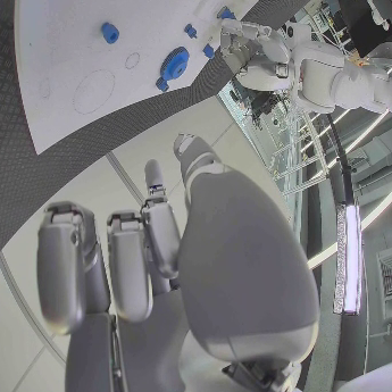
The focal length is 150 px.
### For this image, determine the depth of the blue round disc located at column 173, row 64.
a: 48.0 centimetres
b: 33.3 centimetres
c: 23.2 centimetres
c: 23.2 centimetres

### How far away does point column 192, row 129 sit from the point where this was shot?
a: 53.6 centimetres
b: 116.7 centimetres
b: 116.7 centimetres

### What distance is point column 100, row 88 from the camera at?
a: 60.9 centimetres
b: 31.9 centimetres
c: 116.4 centimetres
d: 16.7 centimetres
d: 16.7 centimetres

